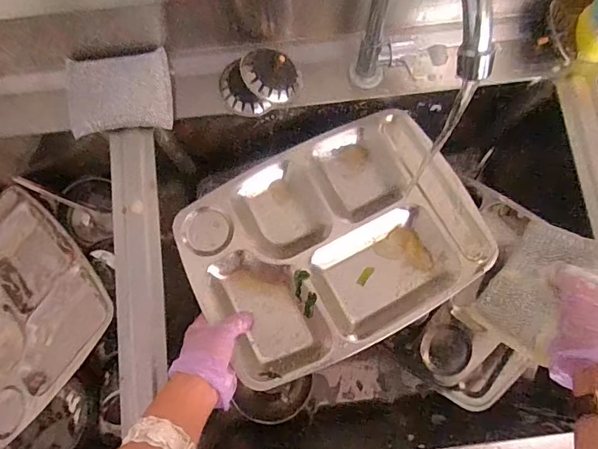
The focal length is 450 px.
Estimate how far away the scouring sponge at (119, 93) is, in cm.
53.8
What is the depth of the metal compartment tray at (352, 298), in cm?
54.0
